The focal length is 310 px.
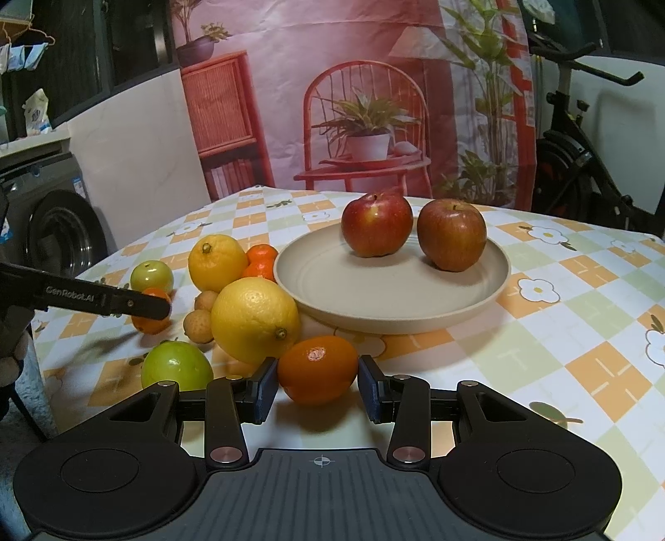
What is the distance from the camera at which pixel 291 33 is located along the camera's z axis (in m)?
0.696

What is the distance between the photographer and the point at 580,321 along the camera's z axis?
17.9 centimetres

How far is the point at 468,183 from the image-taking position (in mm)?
1022

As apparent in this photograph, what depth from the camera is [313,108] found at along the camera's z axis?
83.9 centimetres

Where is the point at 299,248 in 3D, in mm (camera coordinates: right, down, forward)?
(-19, -41, 302)

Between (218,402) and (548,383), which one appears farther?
(548,383)

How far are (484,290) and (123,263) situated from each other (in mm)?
500

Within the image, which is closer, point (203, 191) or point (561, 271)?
point (561, 271)

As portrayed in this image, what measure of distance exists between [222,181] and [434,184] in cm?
72.8

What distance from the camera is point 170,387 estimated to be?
8.3cm

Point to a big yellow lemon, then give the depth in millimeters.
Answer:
(254, 319), 177 millimeters

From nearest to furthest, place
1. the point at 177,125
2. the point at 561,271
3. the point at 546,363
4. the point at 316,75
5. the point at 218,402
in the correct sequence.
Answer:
the point at 218,402 → the point at 546,363 → the point at 561,271 → the point at 316,75 → the point at 177,125

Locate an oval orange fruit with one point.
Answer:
[317,371]

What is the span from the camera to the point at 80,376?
0.706ft

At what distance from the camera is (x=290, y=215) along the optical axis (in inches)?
18.75

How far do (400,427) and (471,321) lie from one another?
17.0 cm

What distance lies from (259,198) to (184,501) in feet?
2.056

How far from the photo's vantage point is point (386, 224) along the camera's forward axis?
27.0cm

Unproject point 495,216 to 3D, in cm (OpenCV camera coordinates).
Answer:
(24.9, -10.3, 37.6)
